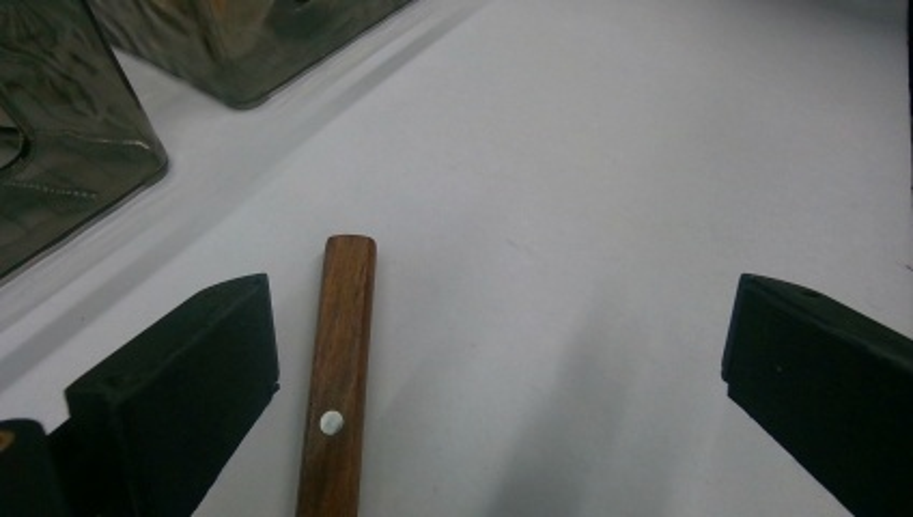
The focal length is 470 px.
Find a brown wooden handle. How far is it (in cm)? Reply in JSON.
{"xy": [330, 457], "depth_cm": 11.3}
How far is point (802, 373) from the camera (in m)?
0.068
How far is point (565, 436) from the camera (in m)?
0.126
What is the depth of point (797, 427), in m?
0.069
